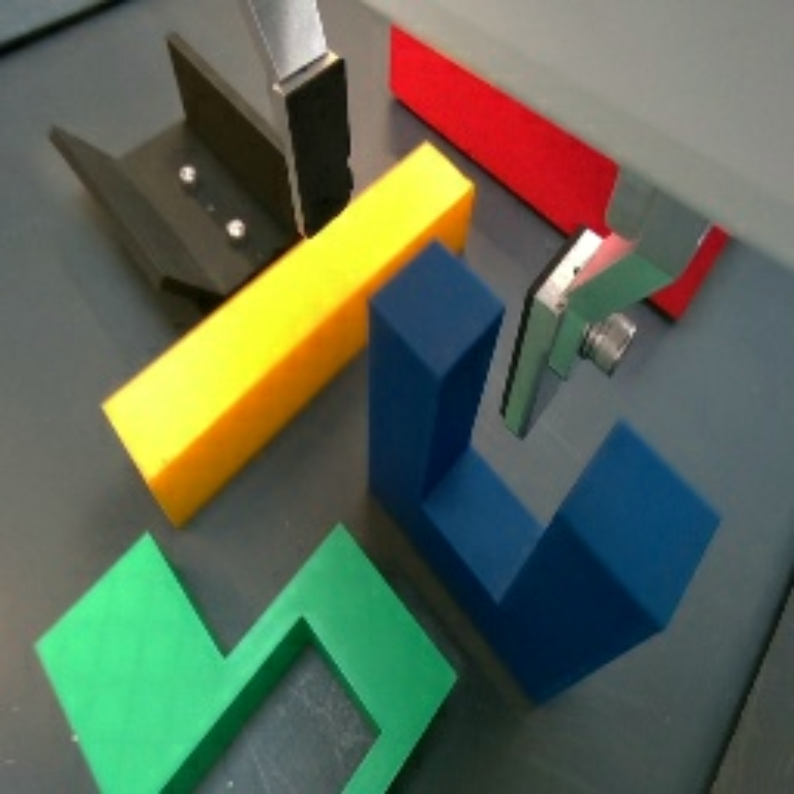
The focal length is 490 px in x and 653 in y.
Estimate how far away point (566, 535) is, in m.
0.12
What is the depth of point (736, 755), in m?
0.18
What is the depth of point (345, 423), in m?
0.24
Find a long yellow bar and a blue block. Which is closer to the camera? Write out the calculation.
Long yellow bar: pixel (196, 414), depth ≈ 19.9 cm
Blue block: pixel (615, 559), depth ≈ 11.5 cm
Compare the depths: 11.5 < 19.9
Closer: blue block
